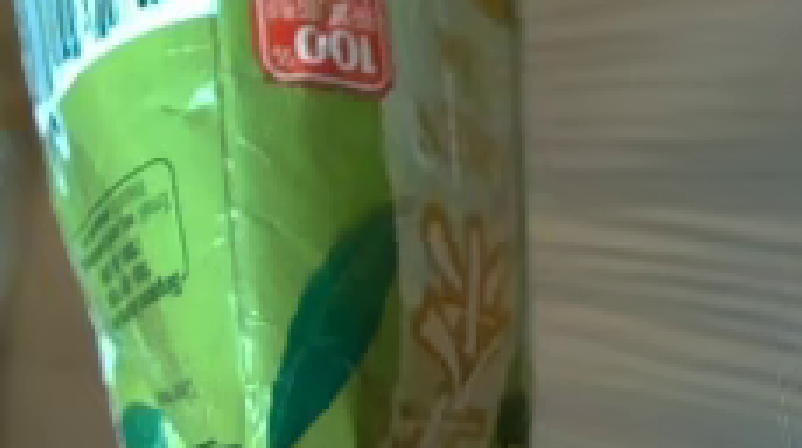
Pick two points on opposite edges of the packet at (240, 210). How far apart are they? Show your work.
True size ≈ 4.3 cm
Edge pixels: (64, 235), (519, 172)
Apparent size = √((519 − 64)² + (235 − 172)²) = 459 px
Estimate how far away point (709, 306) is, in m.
0.306
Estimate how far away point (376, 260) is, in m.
0.092
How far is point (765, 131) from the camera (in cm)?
29.7
